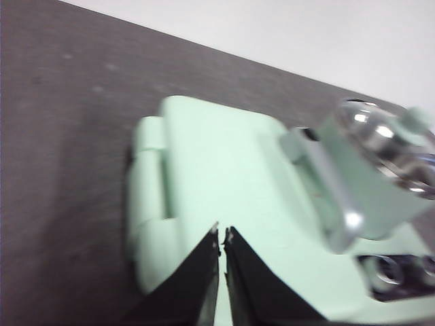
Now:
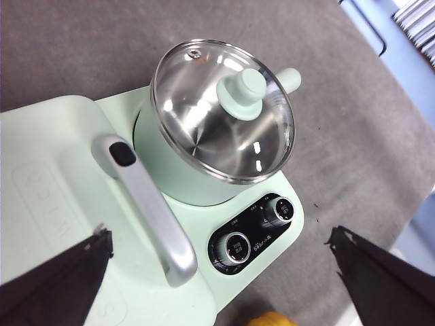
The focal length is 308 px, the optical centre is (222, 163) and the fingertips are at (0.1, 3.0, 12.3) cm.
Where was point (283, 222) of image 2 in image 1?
[430, 282]
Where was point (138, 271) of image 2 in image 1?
[302, 224]
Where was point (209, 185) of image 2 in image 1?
[378, 191]
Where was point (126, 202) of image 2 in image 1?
[299, 181]
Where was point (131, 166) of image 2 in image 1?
[318, 142]
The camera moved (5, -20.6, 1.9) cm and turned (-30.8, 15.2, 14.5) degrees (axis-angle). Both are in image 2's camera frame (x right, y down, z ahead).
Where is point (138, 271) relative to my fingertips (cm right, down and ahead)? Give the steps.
In image 1: (302, 224)
Lens distortion: small
Corrected for the turn = (302, 224) rotated by (30.8, -15.2, -14.5) degrees = (210, 43)
Disparity in y = 43 − 271 = -228 px
Pixels from centre = 43 − 163 = -120 px
Depth = (focal length × move down − pixels from centre × move ahead) ÷ disparity = (308 × (-20.6) − (-120) × 1.9) ÷ (-228) = (-6344.8 − (-228)) ÷ (-228) = -6116.8 ÷ (-228) = 26.8 cm
Right of the camera = (x − centre x) × depth ÷ focal length = (138 − 222) × 26.8 ÷ 308 = -7.3 cm
Down from the camera = (y − centre y) × depth ÷ focal length = (271 − 163) × 26.8 ÷ 308 = 9.4 cm
From the fingertips = (right, down, depth) − fingertips = (-7.3, 9.4, 26.8) − (0.1, 3.0, 12.3) = (-7.4, 6.4, 14.5) cm
If I closed now, would that point be between the fingertips? no
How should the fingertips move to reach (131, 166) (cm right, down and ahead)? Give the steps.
In image 1: (318, 142)
Lens distortion: small
Corrected for the turn = (318, 142) rotated by (30.8, -15.2, -14.5) degrees = (210, -62)
Disparity in y = -62 − 166 = -228 px
Pixels from centre = -62 − 163 = -225 px
Depth = (focal length × move down − pixels from centre × move ahead) ÷ disparity = (308 × (-20.6) − (-225) × 1.9) ÷ (-228) = (-6344.8 − (-427.5)) ÷ (-228) = -5917.3 ÷ (-228) = 26.0 cm
Right of the camera = (x − centre x) × depth ÷ focal length = (131 − 222) × 26.0 ÷ 308 = -7.7 cm
Down from the camera = (y − centre y) × depth ÷ focal length = (166 − 163) × 26.0 ÷ 308 = 0.3 cm
From the fingertips = (right, down, depth) − fingertips = (-7.7, 0.3, 26.0) − (0.1, 3.0, 12.3) = (-7.8, -2.7, 13.7) cm
If I closed now, would that point be between the fingertips? no
